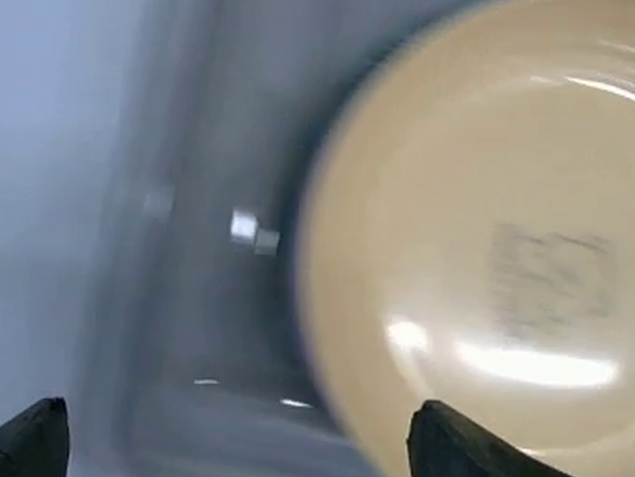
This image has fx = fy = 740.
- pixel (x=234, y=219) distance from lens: 32.7 cm
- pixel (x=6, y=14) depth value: 31.3 cm
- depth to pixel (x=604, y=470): 28.0 cm
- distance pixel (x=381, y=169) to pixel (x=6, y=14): 17.7 cm
